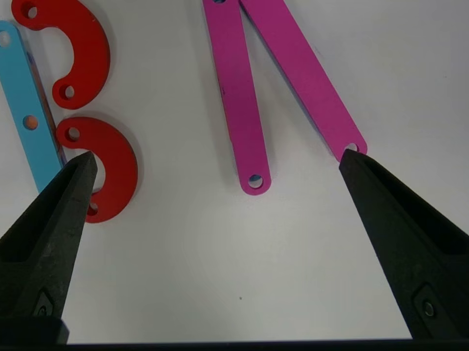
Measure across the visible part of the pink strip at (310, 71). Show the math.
Physical size ≈ 2.0 cm
Edge pixels: (291, 83), (321, 65)
Apparent size = √((321 − 291)² + (83 − 65)²) = 35 px
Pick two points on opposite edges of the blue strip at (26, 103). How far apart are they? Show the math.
Physical size ≈ 2.1 cm
Edge pixels: (10, 109), (41, 98)
Apparent size = √((41 − 10)² + (109 − 98)²) = 33 px
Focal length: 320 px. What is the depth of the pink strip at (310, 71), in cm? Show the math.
Distance from the camera = focal length × physical size / apparent size = 320 × 2.0 / 35 = 18.3 cm
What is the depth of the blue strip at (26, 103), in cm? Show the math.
Distance from the camera = focal length × physical size / apparent size = 320 × 2.1 / 33 = 20.4 cm
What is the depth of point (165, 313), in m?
0.236
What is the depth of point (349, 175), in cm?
11.5
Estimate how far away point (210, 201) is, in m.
0.215
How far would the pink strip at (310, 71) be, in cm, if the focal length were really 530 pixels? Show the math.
Distance from the camera = focal length × physical size / apparent size = 530 × 2.0 / 35 = 30.3 cm
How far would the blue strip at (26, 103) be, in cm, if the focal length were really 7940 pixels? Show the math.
Distance from the camera = focal length × physical size / apparent size = 7940 × 2.1 / 33 = 505.3 cm
